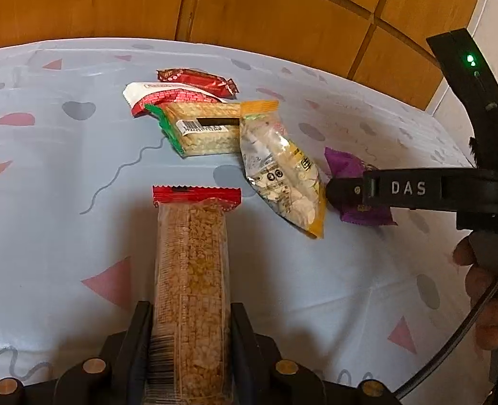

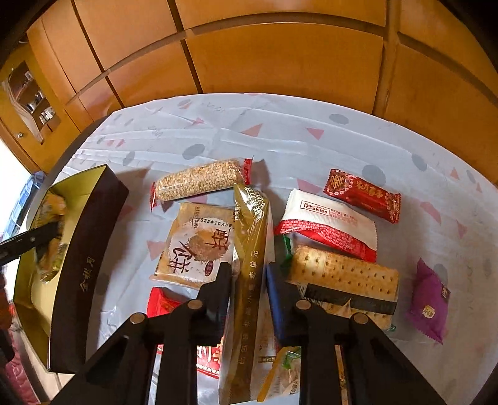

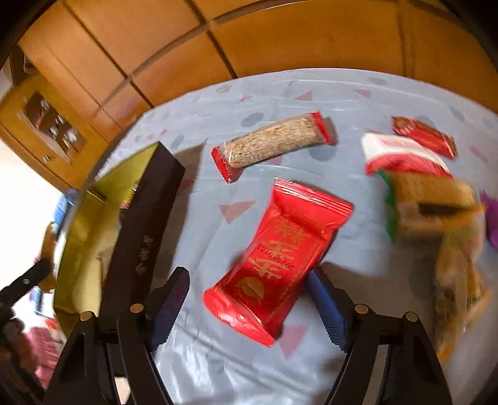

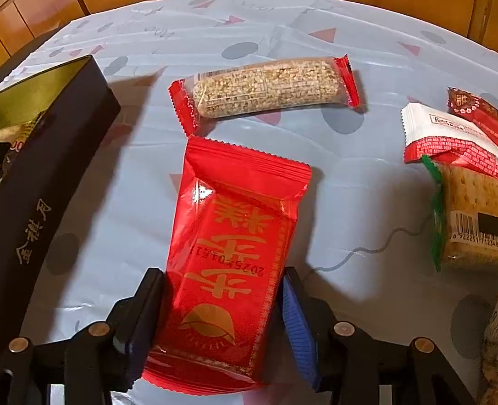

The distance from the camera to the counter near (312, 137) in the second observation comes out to 218 mm.
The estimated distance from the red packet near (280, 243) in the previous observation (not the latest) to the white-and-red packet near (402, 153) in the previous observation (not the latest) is 124 mm.
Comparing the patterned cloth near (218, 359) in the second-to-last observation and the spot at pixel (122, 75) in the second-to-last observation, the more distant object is the spot at pixel (122, 75) in the second-to-last observation.
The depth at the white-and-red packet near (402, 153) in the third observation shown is 111 mm.
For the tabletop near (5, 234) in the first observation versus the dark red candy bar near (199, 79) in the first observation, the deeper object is the dark red candy bar.
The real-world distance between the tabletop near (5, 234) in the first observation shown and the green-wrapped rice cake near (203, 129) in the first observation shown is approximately 139 mm.
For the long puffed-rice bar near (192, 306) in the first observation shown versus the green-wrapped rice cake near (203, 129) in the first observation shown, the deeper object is the green-wrapped rice cake.
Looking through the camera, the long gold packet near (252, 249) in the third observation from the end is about 117 mm away.
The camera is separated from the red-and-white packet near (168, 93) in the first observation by 217 mm.
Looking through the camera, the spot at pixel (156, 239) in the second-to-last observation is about 179 mm away.
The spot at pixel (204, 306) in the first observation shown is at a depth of 100 mm.
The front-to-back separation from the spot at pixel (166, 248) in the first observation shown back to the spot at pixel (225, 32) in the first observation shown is 335 mm.
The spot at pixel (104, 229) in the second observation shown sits 185 mm from the camera.
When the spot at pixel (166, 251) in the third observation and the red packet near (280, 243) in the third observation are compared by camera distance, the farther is the spot at pixel (166, 251) in the third observation.
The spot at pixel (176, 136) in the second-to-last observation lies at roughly 301 mm from the camera.
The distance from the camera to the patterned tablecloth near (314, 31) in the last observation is 223 mm.
